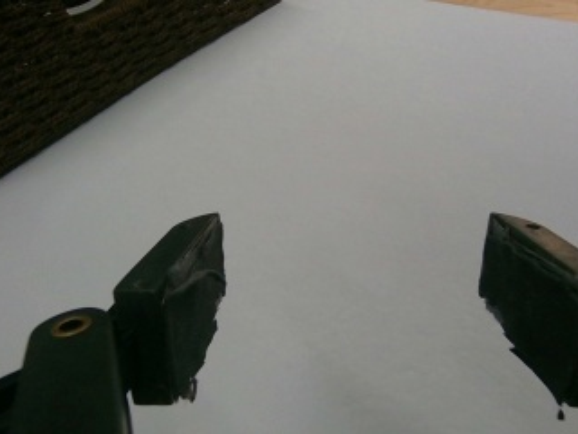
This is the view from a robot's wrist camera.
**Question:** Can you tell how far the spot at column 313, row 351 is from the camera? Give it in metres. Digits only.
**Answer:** 0.194

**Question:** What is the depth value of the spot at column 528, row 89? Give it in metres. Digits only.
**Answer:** 0.277

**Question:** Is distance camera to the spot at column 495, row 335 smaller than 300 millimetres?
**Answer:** yes

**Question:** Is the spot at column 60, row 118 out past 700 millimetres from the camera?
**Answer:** no

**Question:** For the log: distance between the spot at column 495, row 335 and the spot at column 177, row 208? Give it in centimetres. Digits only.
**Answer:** 21.0

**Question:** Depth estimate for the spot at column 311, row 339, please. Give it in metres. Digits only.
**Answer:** 0.198

